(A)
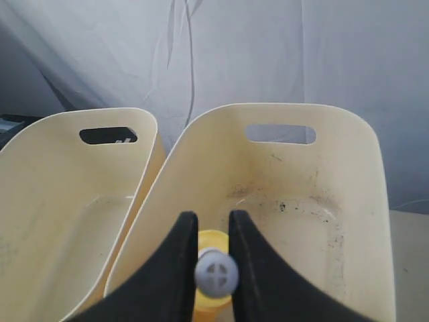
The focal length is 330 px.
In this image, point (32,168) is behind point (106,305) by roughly 333 mm.
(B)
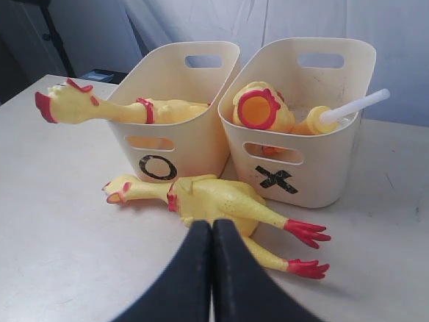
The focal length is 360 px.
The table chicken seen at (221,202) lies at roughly 450 mm from the camera.
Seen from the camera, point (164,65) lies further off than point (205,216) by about 211 mm.
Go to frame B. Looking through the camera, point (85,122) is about 801 mm away.
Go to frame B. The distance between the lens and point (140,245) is 524 mm.
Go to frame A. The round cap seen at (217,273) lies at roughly 90 mm from the camera.
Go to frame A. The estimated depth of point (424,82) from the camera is 392 mm.
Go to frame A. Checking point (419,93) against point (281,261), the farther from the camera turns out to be point (419,93).
